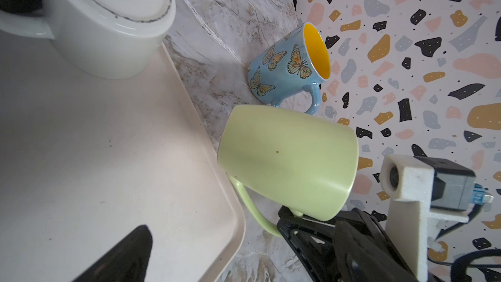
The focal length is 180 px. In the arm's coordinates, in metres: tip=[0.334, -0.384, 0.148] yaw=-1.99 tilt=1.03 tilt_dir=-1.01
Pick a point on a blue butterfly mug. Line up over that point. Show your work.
Blue butterfly mug: at (291, 68)
Going straight down, the gripper lands at: (156, 215)
Error right in the picture ≈ 0.127 m
Error up in the picture ≈ 0.175 m
Picture right, in the arm's axes = (cos(yaw), sin(yaw)) = (cos(-1.99), sin(-1.99)) = (-0.407, -0.913)
Picture up, in the arm's axes = (-sin(yaw), cos(yaw)) = (0.913, -0.407)
Move = error right × picture right + error up × picture up = 0.127 × (-0.407, -0.913) + 0.175 × (0.913, -0.407) = (0.108, -0.187) m
Target = tip + move = (0.334, -0.384) + (0.108, -0.187) = (0.442, -0.571) m
Distance to move = √(0.108² + (-0.187)²) = 0.216 m
Already lined up (within 0.02 m)? 0.216 ≥ 0.02, so no
